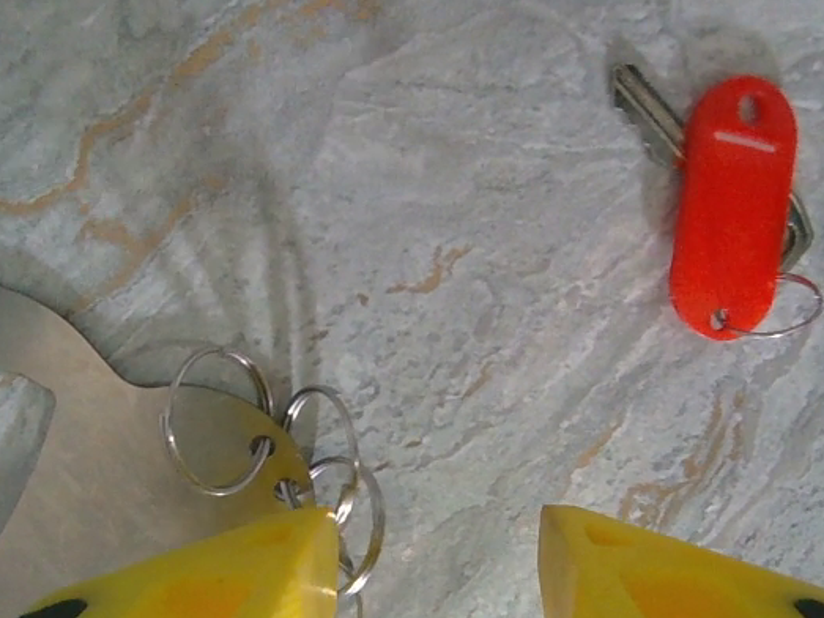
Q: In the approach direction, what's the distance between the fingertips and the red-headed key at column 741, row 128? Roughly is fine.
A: 5cm
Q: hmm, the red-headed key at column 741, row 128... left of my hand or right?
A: Right
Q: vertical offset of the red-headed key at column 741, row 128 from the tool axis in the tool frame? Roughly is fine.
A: 5cm up
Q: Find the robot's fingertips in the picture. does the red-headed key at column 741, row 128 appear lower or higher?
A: Higher
